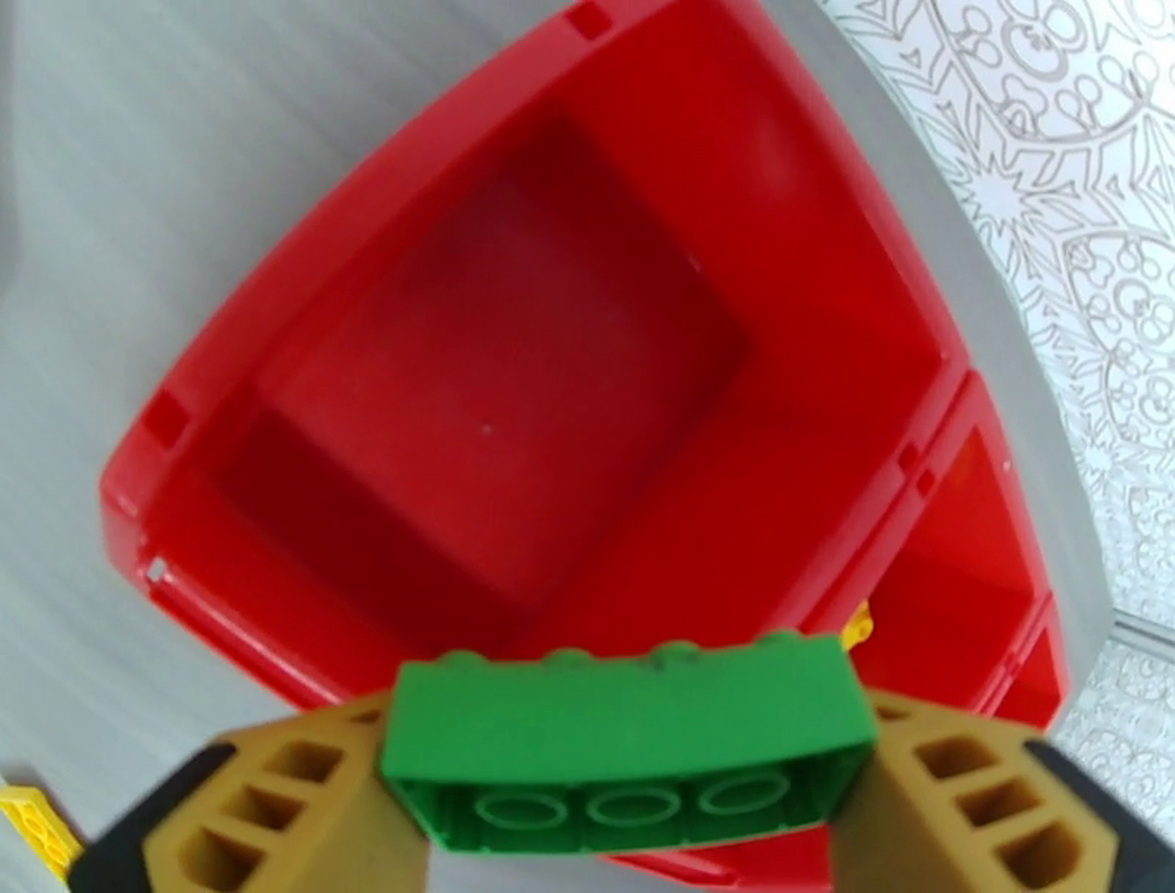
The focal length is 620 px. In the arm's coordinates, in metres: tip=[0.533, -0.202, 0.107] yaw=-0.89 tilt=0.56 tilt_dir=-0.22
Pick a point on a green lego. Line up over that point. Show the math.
Green lego: at (626, 735)
Where the gripper would land: (629, 730)
Error right in the image ≈ -0.011 m
Error up in the image ≈ 0.015 m
Image right, in the arm's axes = (cos(yaw), sin(yaw)) = (cos(-0.89), sin(-0.89)) = (0.629, -0.777)
Image up, in the arm's axes = (-sin(yaw), cos(yaw)) = (0.777, 0.629)
Move = error right × image right + error up × image up = -0.011 × (0.629, -0.777) + 0.015 × (0.777, 0.629) = (0.005, 0.018) m
New position = tip + move = (0.533, -0.202) + (0.005, 0.018) = (0.538, -0.184) m
Distance to move = √(0.005² + 0.018²) = 0.019 m
Lined up to begin with (within 0.02 m)? 0.019 < 0.02, so yes
